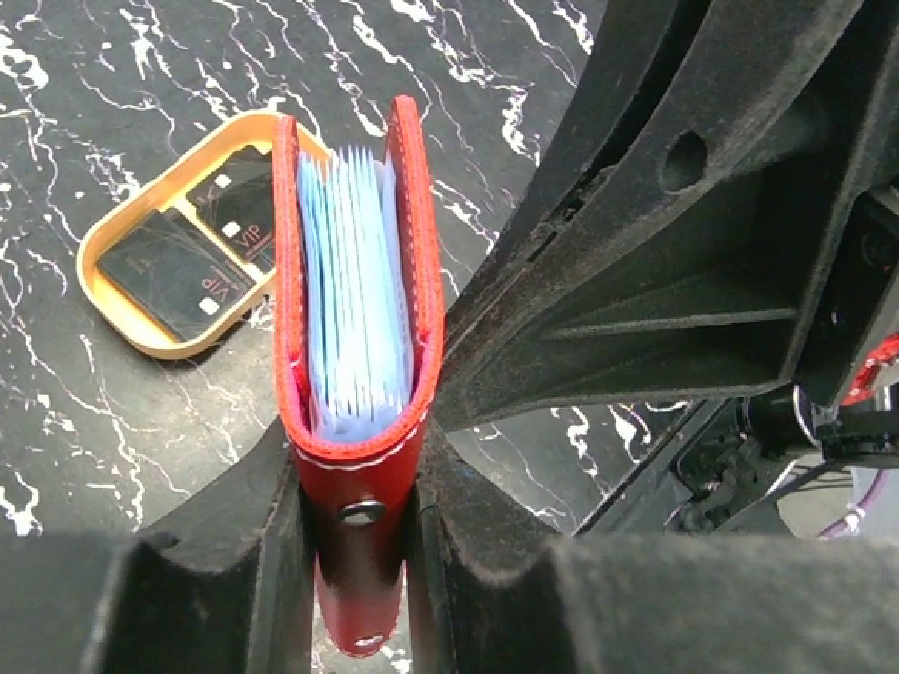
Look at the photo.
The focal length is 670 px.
If the robot was trying to centre the dark card located at (x=171, y=270), did its aim overshoot to the left?
[A] no [B] yes
=> [A]
Which side edge of the frame is the dark card located at (x=171, y=270) farthest from: right or left?
[A] right [B] left
=> [A]
